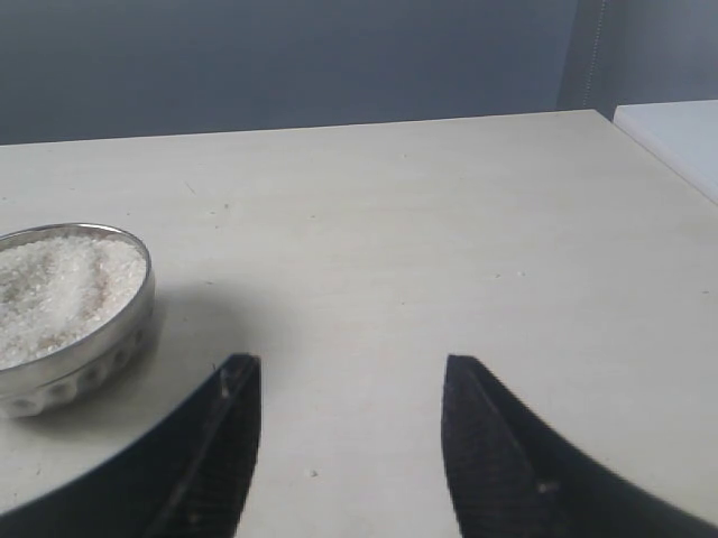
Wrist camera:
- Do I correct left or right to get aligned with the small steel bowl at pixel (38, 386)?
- left
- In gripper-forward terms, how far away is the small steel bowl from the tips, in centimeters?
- about 13.9 cm
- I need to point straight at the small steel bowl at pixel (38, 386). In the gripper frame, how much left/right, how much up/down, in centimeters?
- left by 15.8 cm / down by 9.3 cm
